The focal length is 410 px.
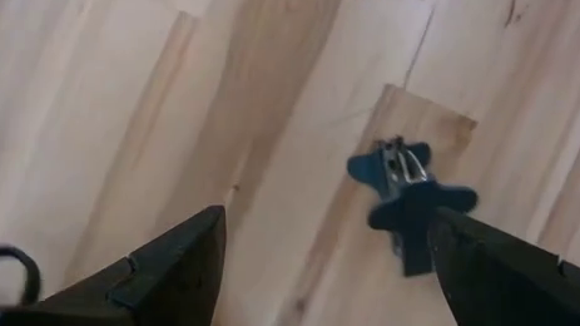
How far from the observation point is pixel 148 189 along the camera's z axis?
0.189 meters

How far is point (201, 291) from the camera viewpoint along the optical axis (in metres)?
0.086

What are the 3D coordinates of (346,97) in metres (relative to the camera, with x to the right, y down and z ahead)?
(0.025, -0.029, 0.182)

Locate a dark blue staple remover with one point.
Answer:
(407, 194)

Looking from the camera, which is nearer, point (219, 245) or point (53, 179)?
point (219, 245)

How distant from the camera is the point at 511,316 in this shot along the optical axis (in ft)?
0.231

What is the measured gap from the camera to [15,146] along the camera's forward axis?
0.635ft

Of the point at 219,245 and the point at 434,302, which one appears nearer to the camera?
the point at 219,245

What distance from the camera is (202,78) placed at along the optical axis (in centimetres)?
18.7

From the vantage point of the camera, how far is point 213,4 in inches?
7.32

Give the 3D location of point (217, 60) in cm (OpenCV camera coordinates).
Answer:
(-3.3, -4.7, 18.6)

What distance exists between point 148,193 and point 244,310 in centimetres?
7.0

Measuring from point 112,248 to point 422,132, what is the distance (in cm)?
15.3

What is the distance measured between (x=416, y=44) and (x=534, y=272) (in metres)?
0.132

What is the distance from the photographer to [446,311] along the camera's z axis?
0.585ft

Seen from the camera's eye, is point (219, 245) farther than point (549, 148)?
No

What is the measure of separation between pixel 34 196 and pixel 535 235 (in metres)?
0.231

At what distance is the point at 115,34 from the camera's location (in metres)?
0.190
